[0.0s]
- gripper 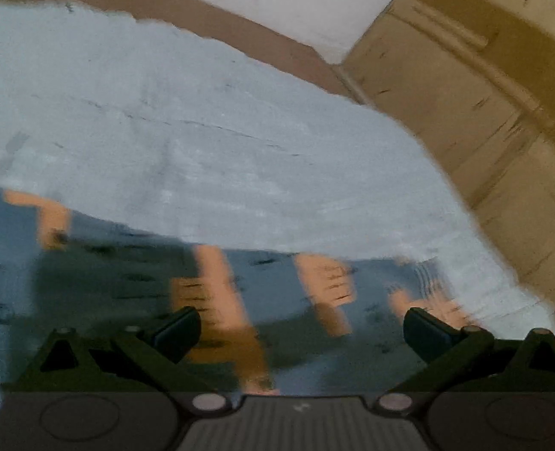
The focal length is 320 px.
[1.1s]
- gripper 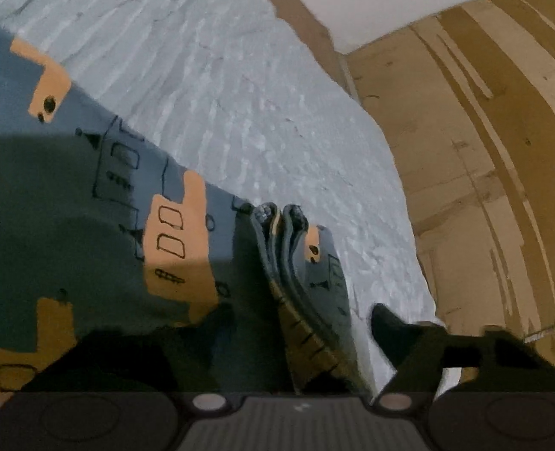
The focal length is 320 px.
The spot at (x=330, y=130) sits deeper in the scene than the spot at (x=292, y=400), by 41.3 cm.
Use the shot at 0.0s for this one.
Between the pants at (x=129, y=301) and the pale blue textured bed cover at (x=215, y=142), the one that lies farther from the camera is the pale blue textured bed cover.
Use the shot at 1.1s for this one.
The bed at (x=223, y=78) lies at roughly 27.4 cm from the camera.
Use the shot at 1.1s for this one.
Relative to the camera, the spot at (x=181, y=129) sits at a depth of 20.8 cm.
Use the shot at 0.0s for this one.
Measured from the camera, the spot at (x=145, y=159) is 24.8 cm away.
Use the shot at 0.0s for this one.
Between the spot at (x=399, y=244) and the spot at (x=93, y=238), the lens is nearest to the spot at (x=93, y=238).
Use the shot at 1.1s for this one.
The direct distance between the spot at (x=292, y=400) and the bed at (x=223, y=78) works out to 28.2 cm.
